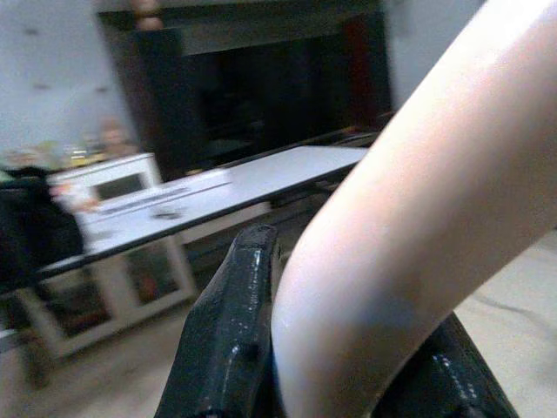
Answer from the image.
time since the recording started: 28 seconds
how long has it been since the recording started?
it's been 28 seconds since the recording started.
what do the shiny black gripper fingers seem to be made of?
black plastic or rubber
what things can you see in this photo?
there's a big pale curved thing up close, black gripper fingers, a long table with a pale top, a white cabinet with dark panels, a dark bag-like shape and some blurry items by the wall.
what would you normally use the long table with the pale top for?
it's normally used for putting things on or working at.
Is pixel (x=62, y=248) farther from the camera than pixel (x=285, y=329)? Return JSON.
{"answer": true}
